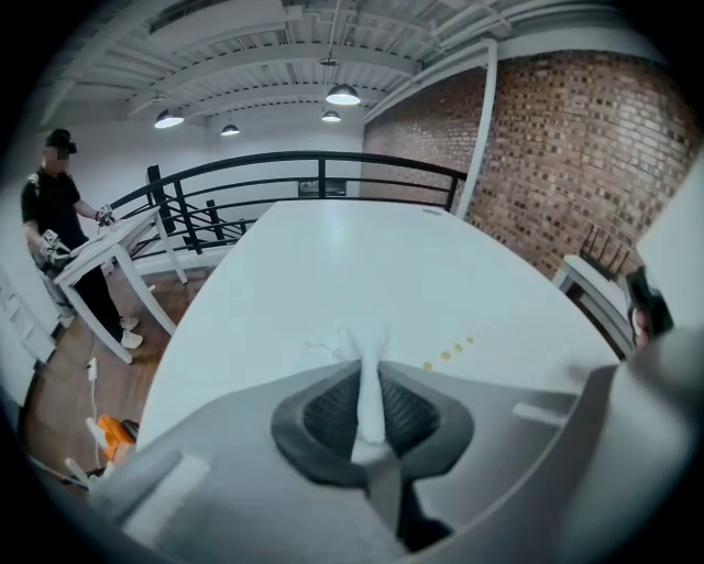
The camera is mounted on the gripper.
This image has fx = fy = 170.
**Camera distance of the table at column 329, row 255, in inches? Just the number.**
9.4

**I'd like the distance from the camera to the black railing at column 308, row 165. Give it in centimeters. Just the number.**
453.5

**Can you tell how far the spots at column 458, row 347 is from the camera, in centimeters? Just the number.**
13.3

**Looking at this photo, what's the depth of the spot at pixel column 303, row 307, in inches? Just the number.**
6.2

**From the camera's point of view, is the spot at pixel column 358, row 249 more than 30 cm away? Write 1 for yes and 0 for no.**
0

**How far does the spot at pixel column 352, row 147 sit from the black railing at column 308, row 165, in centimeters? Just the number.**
165.0

